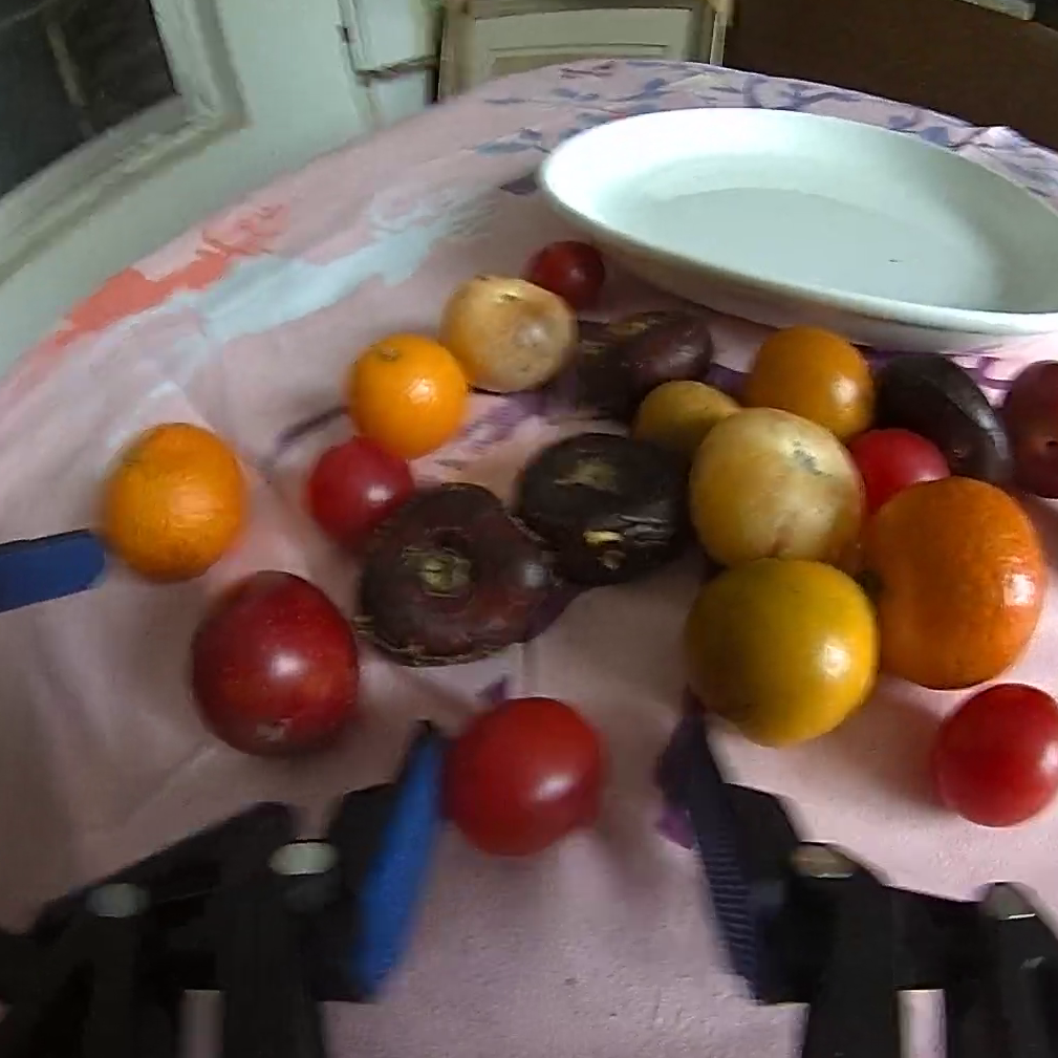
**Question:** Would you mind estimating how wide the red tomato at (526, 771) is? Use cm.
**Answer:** 2.8 centimeters

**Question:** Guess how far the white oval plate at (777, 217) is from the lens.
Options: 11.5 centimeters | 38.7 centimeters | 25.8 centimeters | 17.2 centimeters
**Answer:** 25.8 centimeters

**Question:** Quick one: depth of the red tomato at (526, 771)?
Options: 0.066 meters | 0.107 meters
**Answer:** 0.107 meters

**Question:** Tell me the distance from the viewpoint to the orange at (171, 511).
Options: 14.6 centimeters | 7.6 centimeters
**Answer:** 14.6 centimeters

